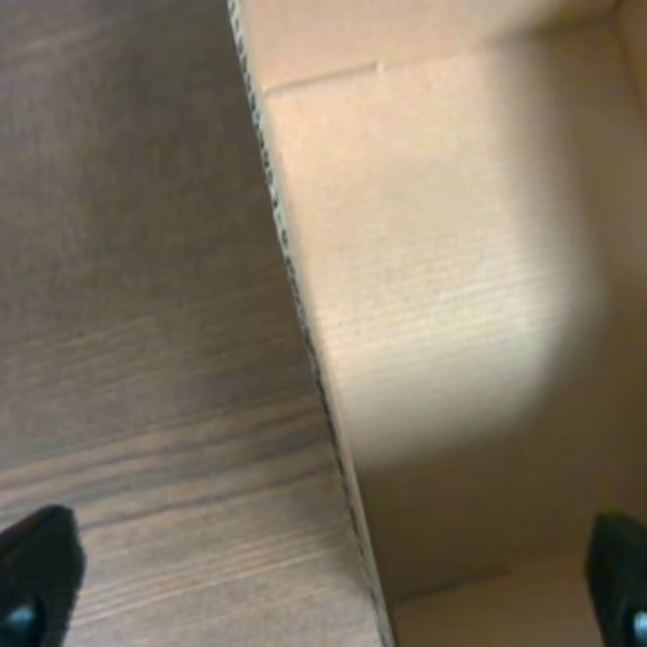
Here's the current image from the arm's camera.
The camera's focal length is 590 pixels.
For the TCP to reach the box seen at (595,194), what translation is needed in the TCP frame (cm)? Format: JSON Use signs: + is right and up and forward.

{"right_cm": 9.3, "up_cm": 2.6, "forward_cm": 13.8}

